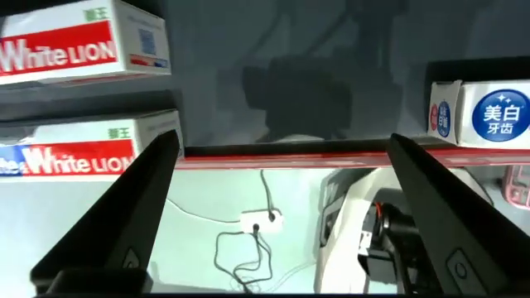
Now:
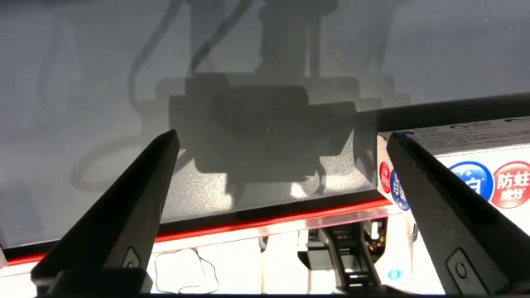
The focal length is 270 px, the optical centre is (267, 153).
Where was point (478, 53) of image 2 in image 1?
out of view
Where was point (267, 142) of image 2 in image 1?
[402, 85]
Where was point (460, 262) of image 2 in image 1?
on the gripper
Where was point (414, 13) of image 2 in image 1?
out of view
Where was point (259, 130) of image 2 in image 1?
[398, 73]
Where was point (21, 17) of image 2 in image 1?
out of view
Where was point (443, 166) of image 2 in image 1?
on the gripper
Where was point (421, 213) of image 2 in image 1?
on the gripper
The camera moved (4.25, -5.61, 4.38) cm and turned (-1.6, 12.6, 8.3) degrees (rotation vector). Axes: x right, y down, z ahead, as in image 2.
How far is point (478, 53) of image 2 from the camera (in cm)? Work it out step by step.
Match in image 1: out of view, so can't triangulate
Depth ≈ 13.4 cm
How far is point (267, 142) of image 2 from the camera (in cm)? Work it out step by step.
Match in image 1: (402, 85)
Lens distortion: small
Without the rotation = (402, 85) rotated by (1.6, -12.6, -8.3) degrees = (324, 69)
Shift in y = 69 − 142 = -73 px
Pixels from centre = 69 − 153 = -84 px
Depth = (focal length × move down − pixels from centre × move ahead) ÷ shift = (270 × (-5.61) − (-84) × 4.38) ÷ (-73) = (-1514.7 − (-367.92)) ÷ (-73) = -1146.78 ÷ (-73) = 15.7 cm
